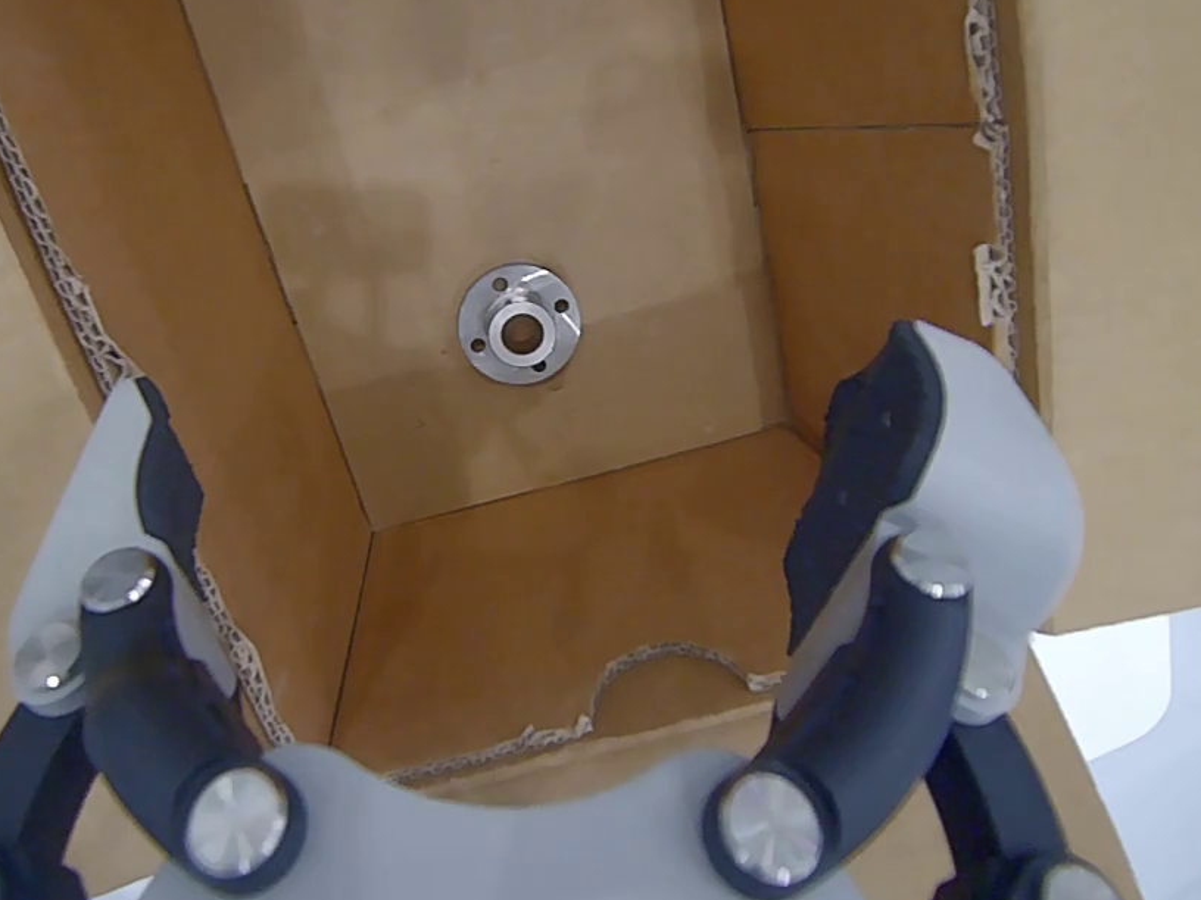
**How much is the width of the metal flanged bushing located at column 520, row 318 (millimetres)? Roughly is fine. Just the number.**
54

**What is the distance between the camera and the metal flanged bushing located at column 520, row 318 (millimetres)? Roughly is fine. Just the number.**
319

